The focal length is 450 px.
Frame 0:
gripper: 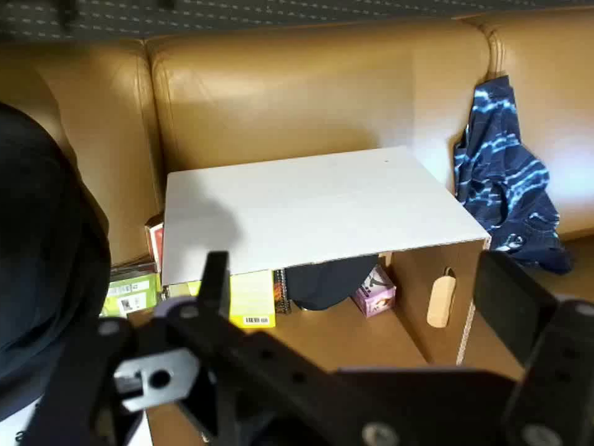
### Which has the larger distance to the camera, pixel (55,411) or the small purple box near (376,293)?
The small purple box near (376,293)

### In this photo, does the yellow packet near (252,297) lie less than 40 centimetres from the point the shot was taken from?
No

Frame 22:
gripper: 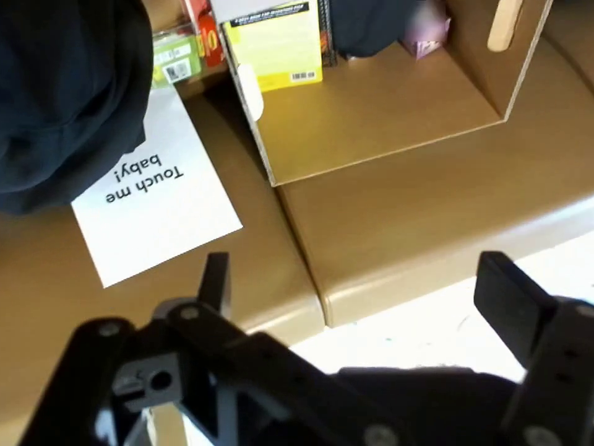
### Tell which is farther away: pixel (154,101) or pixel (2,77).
Pixel (154,101)

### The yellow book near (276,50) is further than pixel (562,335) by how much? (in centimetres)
Roughly 62 centimetres

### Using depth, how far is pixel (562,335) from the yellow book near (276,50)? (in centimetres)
Roughly 70 centimetres

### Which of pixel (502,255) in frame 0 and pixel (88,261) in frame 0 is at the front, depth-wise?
Pixel (502,255) in frame 0

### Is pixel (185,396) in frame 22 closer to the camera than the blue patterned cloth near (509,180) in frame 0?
Yes

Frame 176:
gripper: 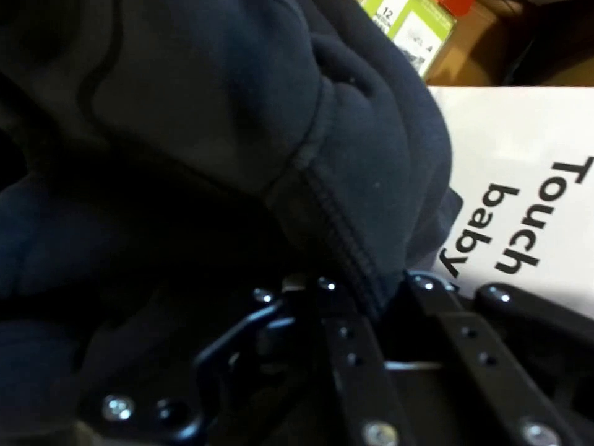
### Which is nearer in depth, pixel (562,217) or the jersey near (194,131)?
The jersey near (194,131)

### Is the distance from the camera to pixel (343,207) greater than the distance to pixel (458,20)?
No

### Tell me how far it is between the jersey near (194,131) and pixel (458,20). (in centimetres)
Roughly 39 centimetres

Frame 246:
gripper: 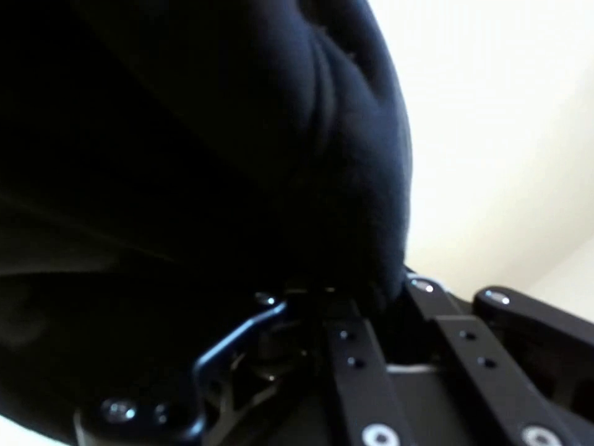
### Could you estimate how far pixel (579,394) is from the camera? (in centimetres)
Roughly 11 centimetres

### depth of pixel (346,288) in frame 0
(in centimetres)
Roughly 82 centimetres

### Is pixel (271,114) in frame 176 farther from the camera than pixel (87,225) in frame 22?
No

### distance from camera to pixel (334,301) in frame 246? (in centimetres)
Roughly 12 centimetres

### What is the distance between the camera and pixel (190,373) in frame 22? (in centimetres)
Roughly 11 centimetres

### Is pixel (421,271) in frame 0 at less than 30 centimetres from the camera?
No

